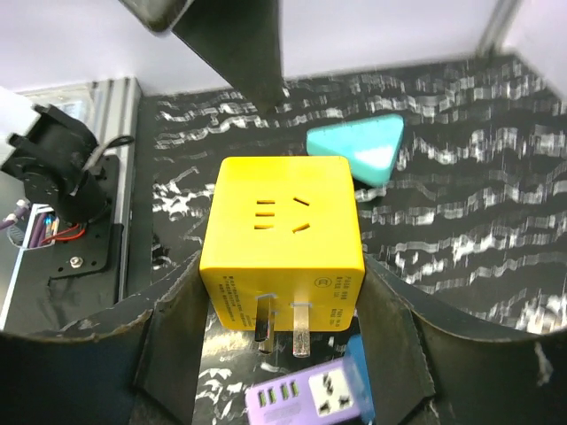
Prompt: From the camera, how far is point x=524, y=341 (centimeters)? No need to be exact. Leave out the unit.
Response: 4

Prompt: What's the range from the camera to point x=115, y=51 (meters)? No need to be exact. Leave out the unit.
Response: 0.62

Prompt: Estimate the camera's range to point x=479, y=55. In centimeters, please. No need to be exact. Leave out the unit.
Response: 68

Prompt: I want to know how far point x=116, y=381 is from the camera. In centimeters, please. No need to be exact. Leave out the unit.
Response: 6

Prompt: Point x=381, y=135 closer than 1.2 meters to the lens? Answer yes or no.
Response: Yes

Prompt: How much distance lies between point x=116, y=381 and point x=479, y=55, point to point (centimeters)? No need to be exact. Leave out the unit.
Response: 82

